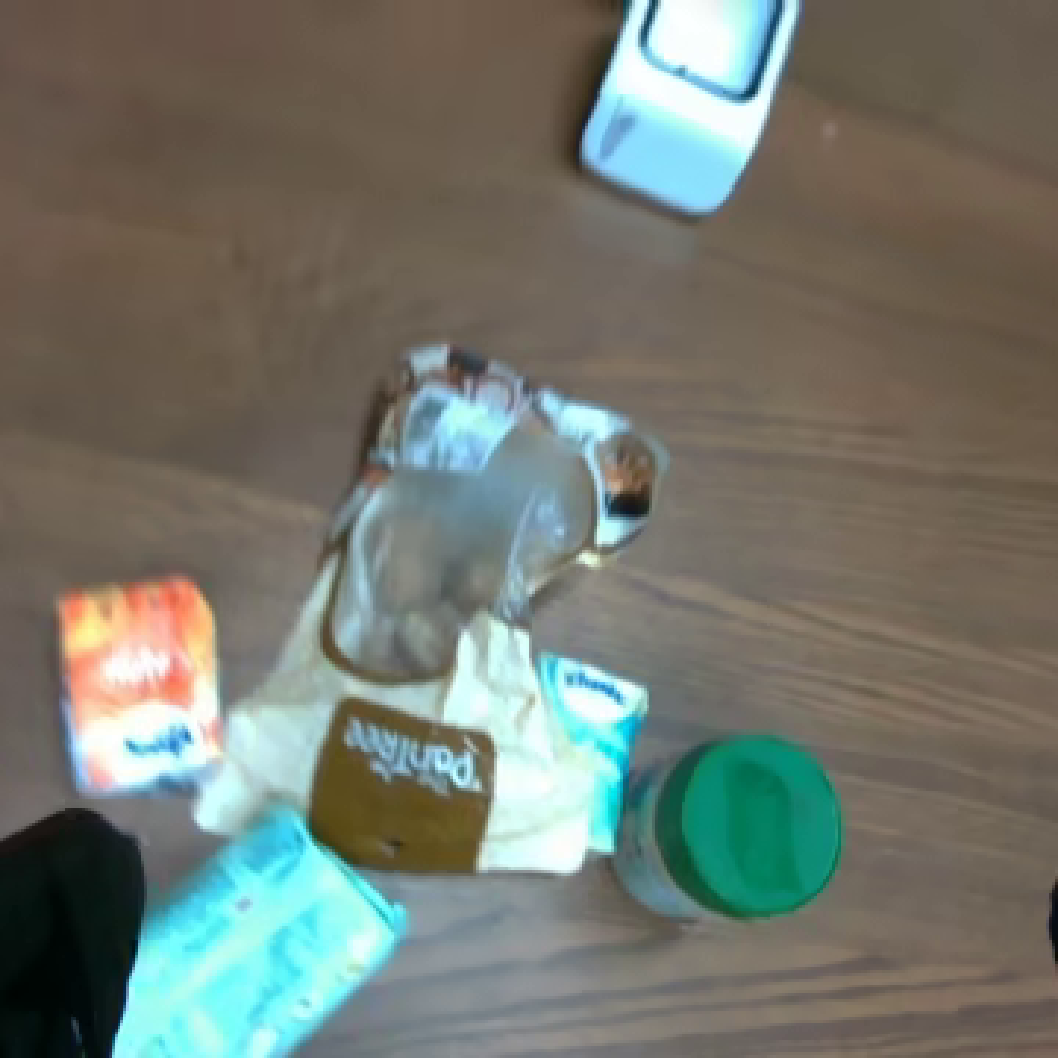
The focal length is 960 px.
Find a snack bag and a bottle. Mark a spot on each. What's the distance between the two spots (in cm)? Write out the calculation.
Snack bag: at (142, 703), depth ≈ 35.4 cm
Bottle: at (730, 850), depth ≈ 34.5 cm
Offset across the image ≈ 22.3 cm
Depth offset = 35.4 - 34.5 = 0.9 cm
Straight-line distance = √(offset across the image² + depth offset²) = √(22.3² + 0.9²) = 22.3 cm
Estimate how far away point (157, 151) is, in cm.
47.0
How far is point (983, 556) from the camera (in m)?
0.54
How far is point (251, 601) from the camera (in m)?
0.41
